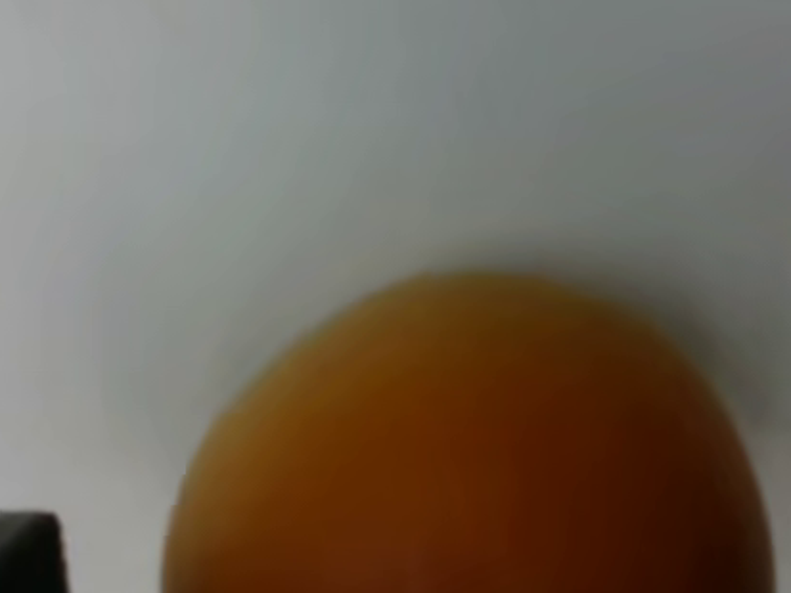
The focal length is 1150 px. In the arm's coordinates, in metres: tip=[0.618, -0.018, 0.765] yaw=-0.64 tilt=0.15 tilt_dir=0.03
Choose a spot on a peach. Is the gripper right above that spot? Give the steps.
Peach: pixel (470, 511)
Where the gripper would land: (473, 563)
Gap right in the image ≈ -0.002 m
Gap up in the image ≈ 0.013 m
Image right, in the arm's axes = (cos(yaw), sin(yaw)) = (cos(-0.64), sin(-0.64)) = (0.802, -0.597)
Image up, in the arm's axes = (-sin(yaw), cos(yaw)) = (0.597, 0.802)
Move = gap right × image right + gap up × image up = -0.002 × (0.802, -0.597) + 0.013 × (0.597, 0.802) = (0.006, 0.012) m
Goal = tip + move = (0.618, -0.018) + (0.006, 0.012) = (0.624, -0.006) m
Distance to move = √(0.006² + 0.012²) = 0.013 m
Lined up (within 0.02 m)? 0.013 < 0.02, so yes
